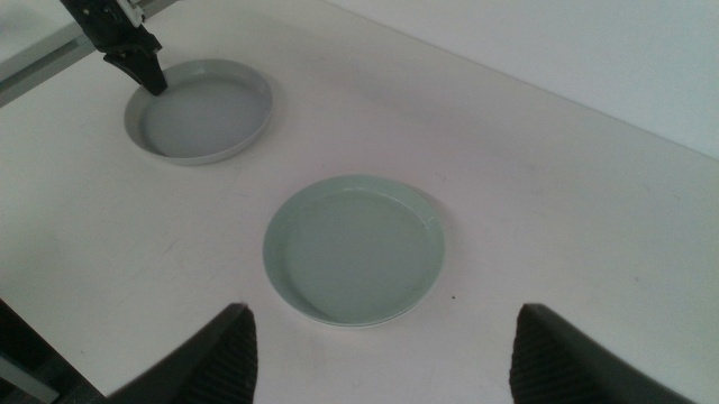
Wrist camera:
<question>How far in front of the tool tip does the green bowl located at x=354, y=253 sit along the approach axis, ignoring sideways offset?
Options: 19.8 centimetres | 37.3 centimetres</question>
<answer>37.3 centimetres</answer>
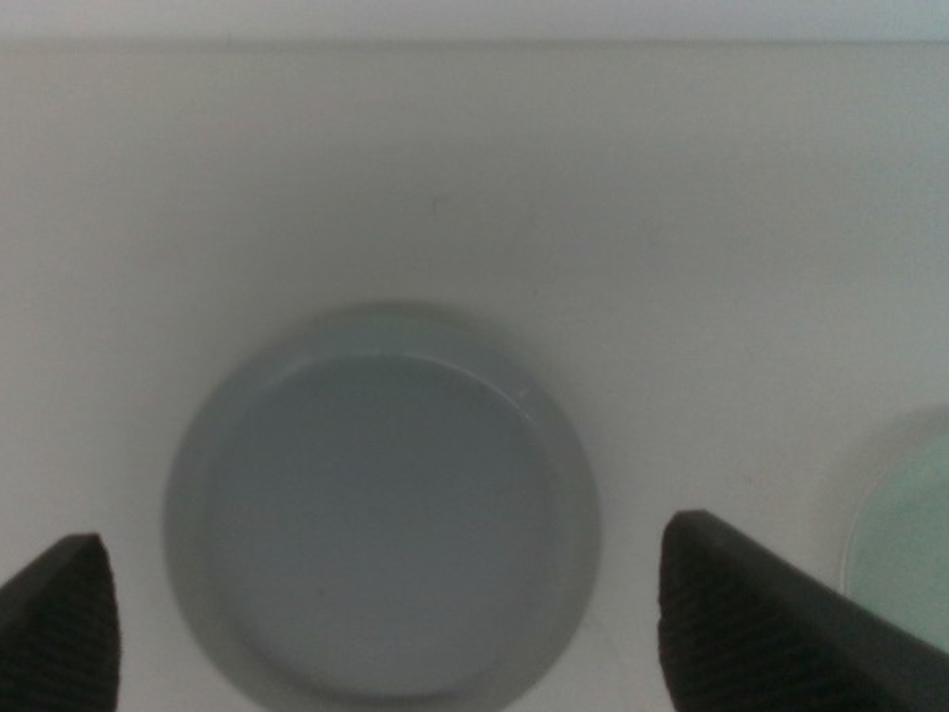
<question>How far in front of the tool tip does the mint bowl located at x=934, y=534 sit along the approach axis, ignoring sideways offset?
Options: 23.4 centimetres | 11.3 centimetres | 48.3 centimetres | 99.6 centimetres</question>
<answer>23.4 centimetres</answer>
